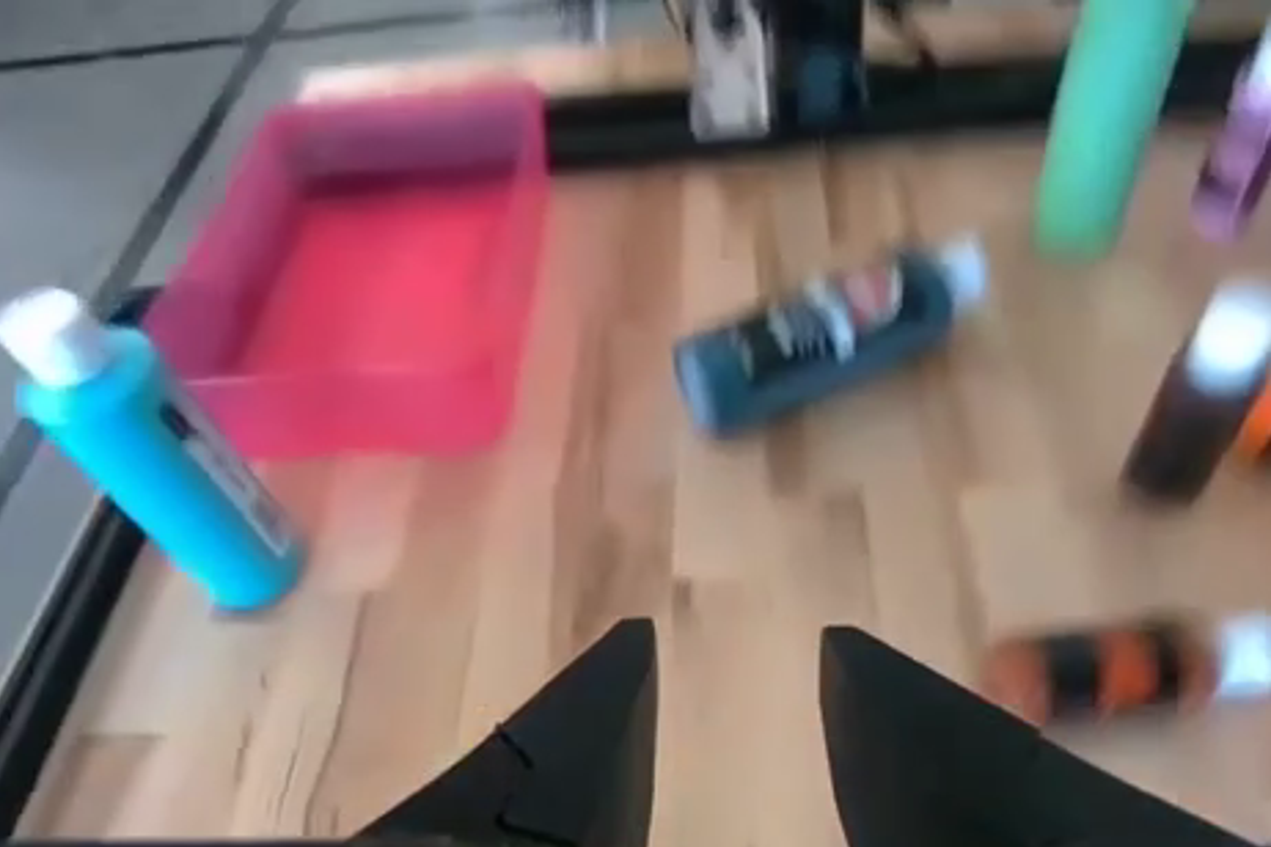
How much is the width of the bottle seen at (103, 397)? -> 4.6 cm, roughly.
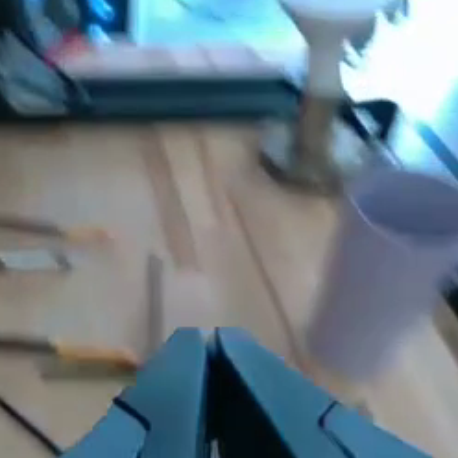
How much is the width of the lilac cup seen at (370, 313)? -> 6.9 cm, roughly.
